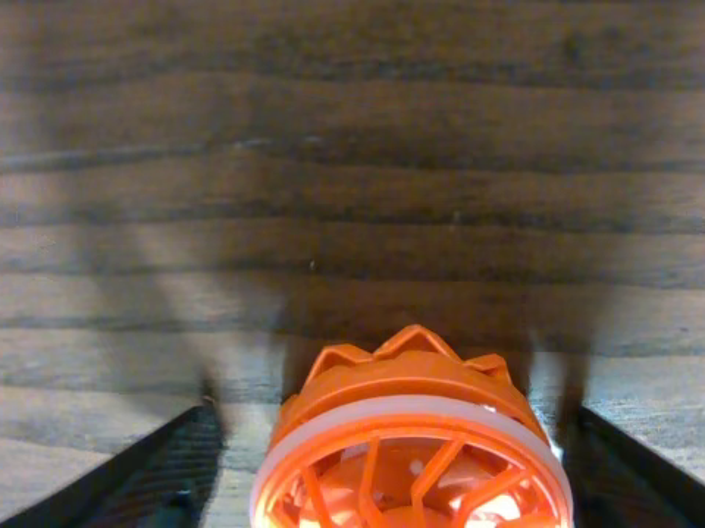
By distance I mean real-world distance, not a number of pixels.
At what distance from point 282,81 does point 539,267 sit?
5.1 cm

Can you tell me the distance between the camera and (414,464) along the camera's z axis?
2.76 inches

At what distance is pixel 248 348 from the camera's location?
0.090m

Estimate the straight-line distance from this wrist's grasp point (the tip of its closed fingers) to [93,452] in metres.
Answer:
0.061

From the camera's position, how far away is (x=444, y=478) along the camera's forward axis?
70 mm

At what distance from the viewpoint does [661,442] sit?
93 mm

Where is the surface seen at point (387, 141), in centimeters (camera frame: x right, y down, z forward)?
(0.5, -1.9, 7.2)

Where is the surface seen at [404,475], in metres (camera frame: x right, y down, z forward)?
(0.008, 0.032, 0.071)

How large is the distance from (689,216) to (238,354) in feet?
0.268

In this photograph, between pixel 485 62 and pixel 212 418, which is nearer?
pixel 485 62

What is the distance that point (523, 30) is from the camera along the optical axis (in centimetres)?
6.5

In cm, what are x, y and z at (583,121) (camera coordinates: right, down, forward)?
(3.5, -2.1, 6.9)

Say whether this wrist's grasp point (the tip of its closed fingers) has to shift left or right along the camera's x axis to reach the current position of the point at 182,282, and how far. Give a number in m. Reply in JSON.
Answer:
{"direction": "left", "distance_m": 0.034}

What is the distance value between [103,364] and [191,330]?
0.020m

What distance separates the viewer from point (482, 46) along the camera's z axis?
0.216 feet

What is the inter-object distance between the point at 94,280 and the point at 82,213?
12 mm

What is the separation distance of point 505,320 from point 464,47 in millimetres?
46

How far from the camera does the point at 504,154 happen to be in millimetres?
72

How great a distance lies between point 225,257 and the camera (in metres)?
0.082

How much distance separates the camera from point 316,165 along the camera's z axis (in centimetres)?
7.5

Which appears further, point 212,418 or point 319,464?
point 212,418

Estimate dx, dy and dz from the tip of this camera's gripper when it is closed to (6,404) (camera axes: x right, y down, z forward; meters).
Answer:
(-0.074, -0.006, 0.004)
